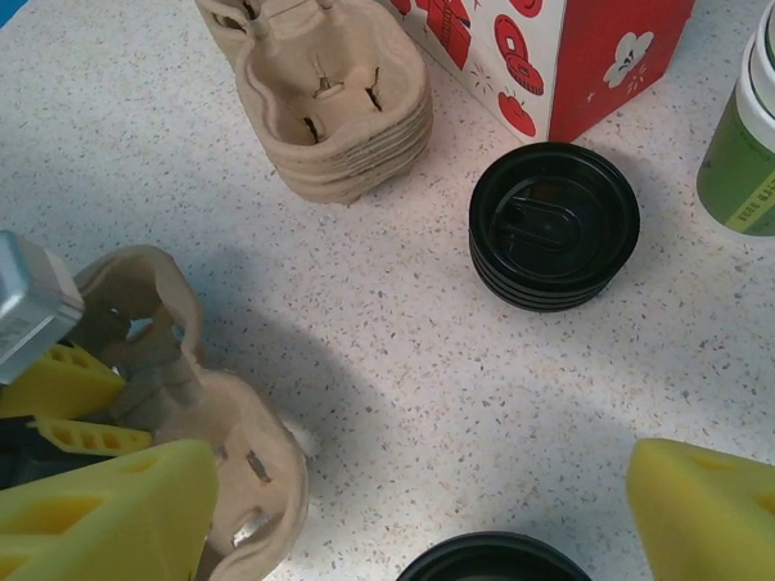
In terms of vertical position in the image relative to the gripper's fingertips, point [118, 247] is further up.
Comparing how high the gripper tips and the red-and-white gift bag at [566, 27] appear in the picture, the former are lower.
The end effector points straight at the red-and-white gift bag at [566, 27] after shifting 72 mm right and 74 mm up.
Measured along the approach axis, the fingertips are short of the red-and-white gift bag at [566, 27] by 203 mm.
